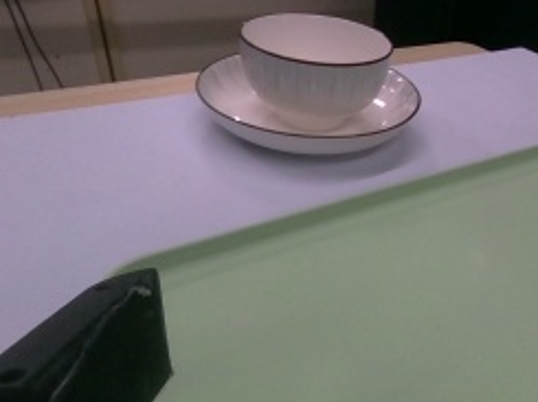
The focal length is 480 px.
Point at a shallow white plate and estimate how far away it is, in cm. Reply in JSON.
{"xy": [271, 132], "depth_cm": 32.3}
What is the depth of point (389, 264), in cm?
27.2
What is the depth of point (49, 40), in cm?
127.4
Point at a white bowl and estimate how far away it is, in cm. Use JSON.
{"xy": [288, 40], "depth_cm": 39.1}
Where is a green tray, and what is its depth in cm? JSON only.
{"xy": [391, 389], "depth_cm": 21.0}
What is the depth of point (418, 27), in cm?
131.8
